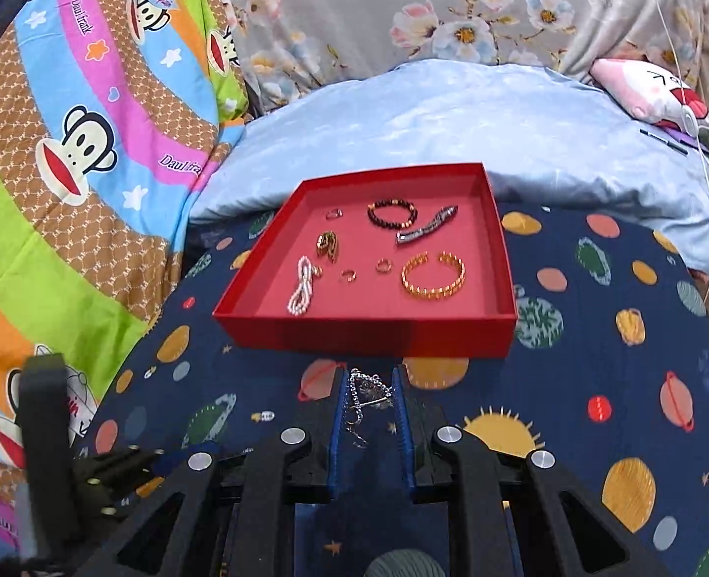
In terms of depth, which comes first from the camera: the spot at pixel (434,271) or the spot at pixel (293,394)?
a: the spot at pixel (434,271) b: the spot at pixel (293,394)
-> b
distance camera the spot at pixel (360,228)
a: 0.370 metres b: 0.129 metres c: 0.219 metres d: 0.077 metres
-> a
Camera distance of the spot at pixel (132,411)?
a: 0.256 metres b: 0.091 metres c: 0.152 metres d: 0.431 metres
-> a
How far does the spot at pixel (434,271) sit from the spot at pixel (293,394)?
a: 0.335 metres b: 0.658 metres c: 0.171 metres
-> c
Which has the larger depth value, the spot at pixel (150,148) or the spot at pixel (429,294)?
a: the spot at pixel (429,294) b: the spot at pixel (150,148)
-> b
Is the spot at pixel (229,463) less than 0.2 metres from the camera?
a: No b: Yes
-> b
I want to know how far the spot at pixel (360,228) is from the spot at pixel (132,411).
a: 0.090 metres b: 0.348 metres c: 0.141 metres d: 0.222 metres
-> b
